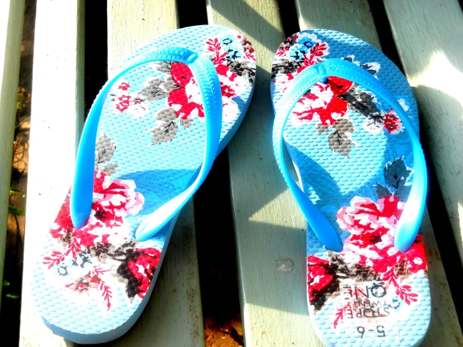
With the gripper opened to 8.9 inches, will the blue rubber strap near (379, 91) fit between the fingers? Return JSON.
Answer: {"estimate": true}
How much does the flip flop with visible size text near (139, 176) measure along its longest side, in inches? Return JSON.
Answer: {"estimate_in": 9}
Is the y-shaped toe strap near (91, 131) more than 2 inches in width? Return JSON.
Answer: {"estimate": true}
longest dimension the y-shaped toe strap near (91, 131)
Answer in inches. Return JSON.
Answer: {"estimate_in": 6}
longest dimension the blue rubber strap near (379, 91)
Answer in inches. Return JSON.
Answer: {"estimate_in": 5}
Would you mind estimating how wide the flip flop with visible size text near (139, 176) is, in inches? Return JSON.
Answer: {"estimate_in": 3}
